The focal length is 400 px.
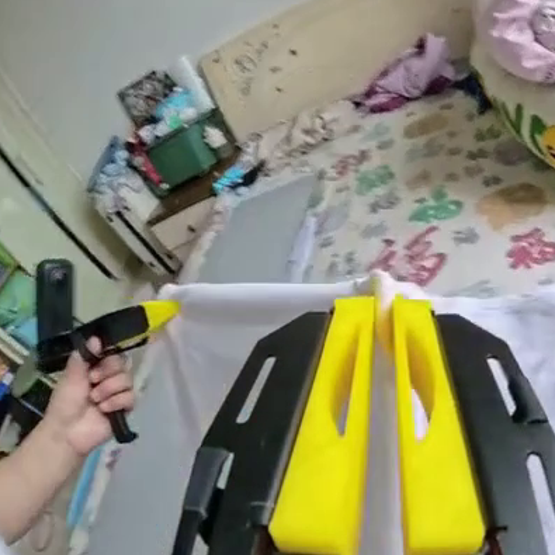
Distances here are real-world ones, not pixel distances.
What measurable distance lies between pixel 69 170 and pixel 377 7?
2.677m

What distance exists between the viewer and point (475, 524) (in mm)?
51

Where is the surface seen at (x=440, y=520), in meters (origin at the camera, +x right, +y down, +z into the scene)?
(0.025, 0.041, 0.054)

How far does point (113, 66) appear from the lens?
2621 mm

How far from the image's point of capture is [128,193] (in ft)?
8.674

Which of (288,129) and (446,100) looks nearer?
(446,100)

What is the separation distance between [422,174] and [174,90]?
199.4cm

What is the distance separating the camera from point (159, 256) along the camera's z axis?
285.6 cm

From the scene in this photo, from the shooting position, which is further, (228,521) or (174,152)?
(174,152)

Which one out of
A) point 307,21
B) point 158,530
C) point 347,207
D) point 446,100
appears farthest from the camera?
point 307,21

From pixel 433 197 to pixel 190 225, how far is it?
170.7 centimetres

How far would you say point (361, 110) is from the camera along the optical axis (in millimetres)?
2118

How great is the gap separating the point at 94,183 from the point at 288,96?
4.708 ft

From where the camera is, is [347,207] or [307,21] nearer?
[347,207]

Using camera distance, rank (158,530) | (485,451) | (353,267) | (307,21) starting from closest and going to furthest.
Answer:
1. (485,451)
2. (158,530)
3. (353,267)
4. (307,21)

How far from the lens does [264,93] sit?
2.492 meters

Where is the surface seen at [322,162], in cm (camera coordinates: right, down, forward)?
(19.0, -53.4, 180.6)

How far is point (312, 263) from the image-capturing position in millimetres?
1181

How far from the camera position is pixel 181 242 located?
8.532 ft

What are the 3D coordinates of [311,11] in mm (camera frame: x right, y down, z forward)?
(112, -1597, 2131)

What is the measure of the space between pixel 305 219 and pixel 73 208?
258.8 cm

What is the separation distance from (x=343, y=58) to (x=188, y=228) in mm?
1399

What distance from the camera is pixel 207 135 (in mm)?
2566
